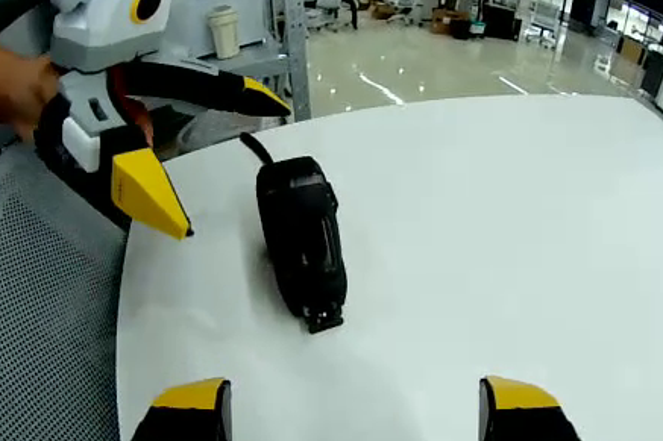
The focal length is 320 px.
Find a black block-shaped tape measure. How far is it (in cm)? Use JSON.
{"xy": [299, 237], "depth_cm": 18.7}
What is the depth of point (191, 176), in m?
0.330
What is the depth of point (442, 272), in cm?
24.0
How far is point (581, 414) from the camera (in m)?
0.153
